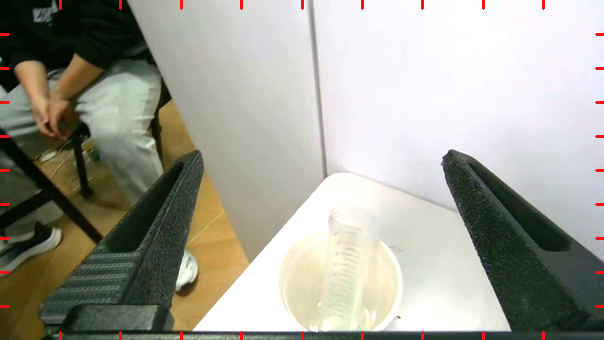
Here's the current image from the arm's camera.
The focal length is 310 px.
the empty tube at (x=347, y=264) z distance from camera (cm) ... 21.7
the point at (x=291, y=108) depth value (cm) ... 43.1
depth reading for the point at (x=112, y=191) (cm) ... 163.9
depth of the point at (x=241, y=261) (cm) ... 124.5
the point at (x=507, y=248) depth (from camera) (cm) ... 8.1
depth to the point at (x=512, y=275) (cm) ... 7.9
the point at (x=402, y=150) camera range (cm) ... 34.2
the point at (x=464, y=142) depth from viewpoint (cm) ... 28.5
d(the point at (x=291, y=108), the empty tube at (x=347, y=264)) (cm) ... 26.7
